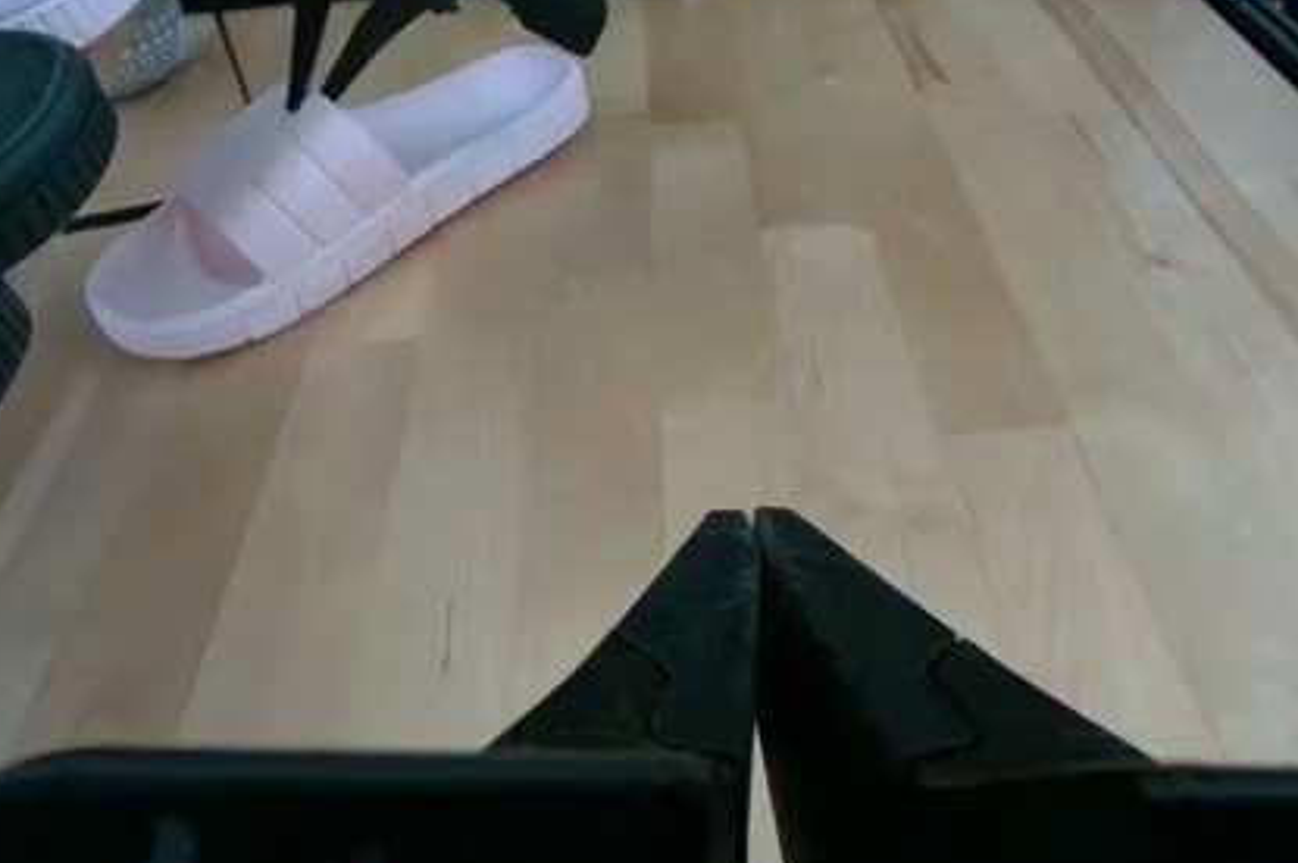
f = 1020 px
Hit the pink slide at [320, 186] sideways toward the farthest side edge of the frame. Which way is that, right or left? Answer: right
After spinning the image a half circle, would the pink slide lie right or left of centre? Answer: right
